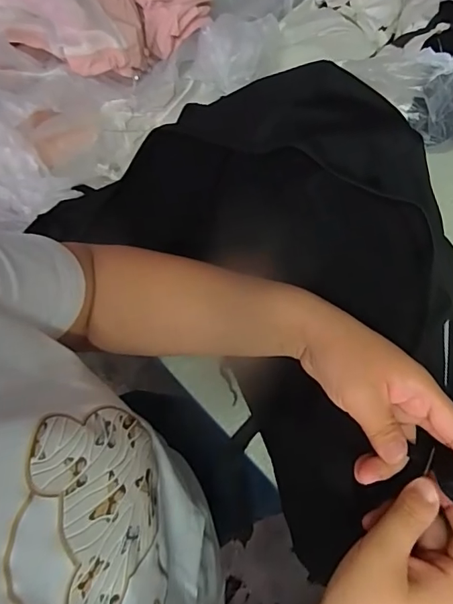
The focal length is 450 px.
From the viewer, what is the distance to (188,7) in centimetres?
61.9

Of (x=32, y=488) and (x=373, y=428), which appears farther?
(x=373, y=428)

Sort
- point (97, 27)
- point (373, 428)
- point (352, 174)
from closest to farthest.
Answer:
point (373, 428)
point (352, 174)
point (97, 27)

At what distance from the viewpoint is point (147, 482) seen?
13.71 inches

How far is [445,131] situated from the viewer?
0.59 meters

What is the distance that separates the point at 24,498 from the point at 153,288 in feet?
0.52

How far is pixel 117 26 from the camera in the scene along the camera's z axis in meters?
0.60

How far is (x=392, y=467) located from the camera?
313 mm

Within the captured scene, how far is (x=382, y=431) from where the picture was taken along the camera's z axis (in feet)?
1.03

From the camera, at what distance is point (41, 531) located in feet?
0.92

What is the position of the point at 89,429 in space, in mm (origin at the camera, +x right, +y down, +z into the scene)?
(-80, 73, 315)

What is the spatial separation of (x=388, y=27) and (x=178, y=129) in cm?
47.1

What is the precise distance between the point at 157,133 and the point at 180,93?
130mm

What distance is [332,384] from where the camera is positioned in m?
0.32

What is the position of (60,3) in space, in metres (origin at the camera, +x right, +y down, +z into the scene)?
(-0.234, -0.421, 0.607)

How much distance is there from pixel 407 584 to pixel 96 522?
18.0 cm

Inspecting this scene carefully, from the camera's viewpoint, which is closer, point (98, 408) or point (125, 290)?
point (98, 408)

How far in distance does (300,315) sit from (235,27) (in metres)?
0.47

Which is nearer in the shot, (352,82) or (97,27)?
(352,82)

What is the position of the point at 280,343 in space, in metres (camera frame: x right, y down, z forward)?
(0.044, 0.030, 0.363)

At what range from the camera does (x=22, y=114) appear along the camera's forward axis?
0.59 meters

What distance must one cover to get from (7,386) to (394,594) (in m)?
0.25

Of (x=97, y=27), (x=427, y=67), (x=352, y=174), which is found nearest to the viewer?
(x=352, y=174)
